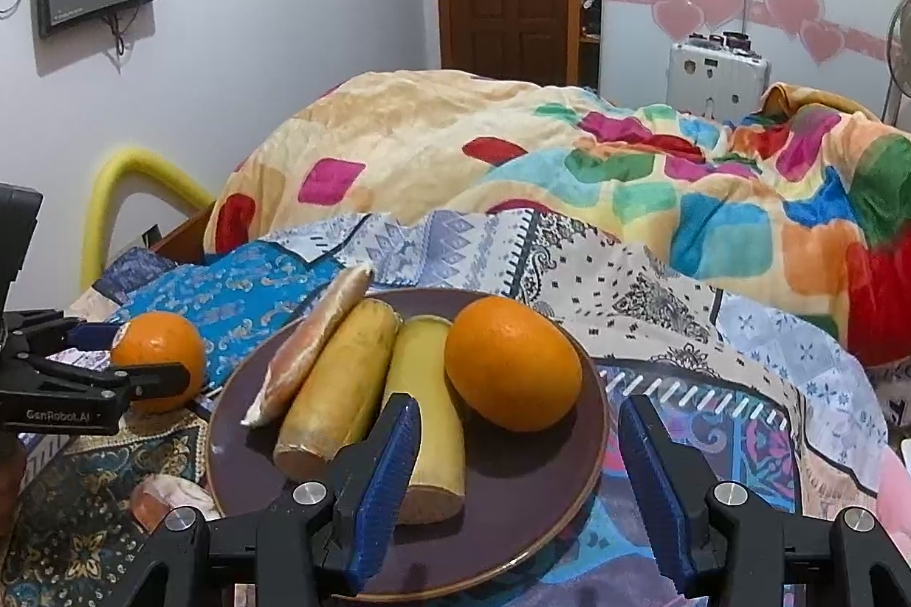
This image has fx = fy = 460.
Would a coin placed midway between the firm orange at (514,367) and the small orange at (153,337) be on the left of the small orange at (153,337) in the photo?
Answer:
no
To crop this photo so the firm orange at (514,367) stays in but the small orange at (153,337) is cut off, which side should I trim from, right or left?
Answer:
left
